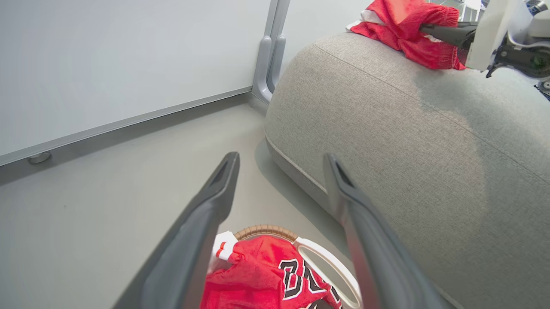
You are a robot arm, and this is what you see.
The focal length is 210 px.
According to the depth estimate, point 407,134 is 28.0 cm from the camera.
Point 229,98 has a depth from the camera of 73.6 cm.
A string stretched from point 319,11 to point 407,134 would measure 63.2 cm.
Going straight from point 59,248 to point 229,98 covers 57.2 cm.
